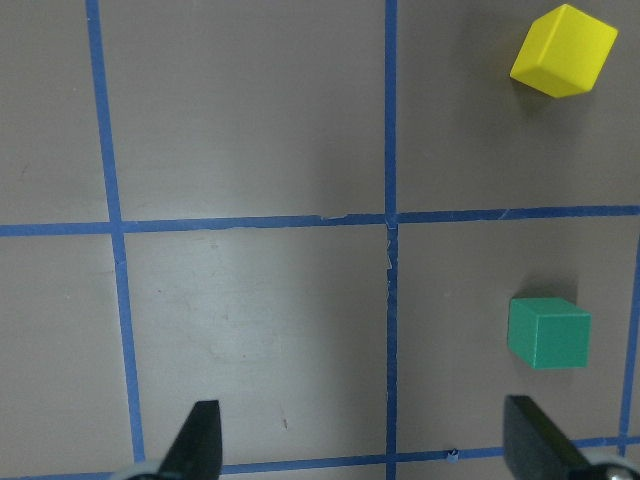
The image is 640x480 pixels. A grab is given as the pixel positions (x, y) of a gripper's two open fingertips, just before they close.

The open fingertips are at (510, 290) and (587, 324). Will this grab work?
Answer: Yes

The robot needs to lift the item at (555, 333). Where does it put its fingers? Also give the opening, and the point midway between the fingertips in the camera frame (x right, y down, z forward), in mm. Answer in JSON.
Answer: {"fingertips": [[510, 358], [579, 304]], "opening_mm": 79, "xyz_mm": [204, 82, 424]}

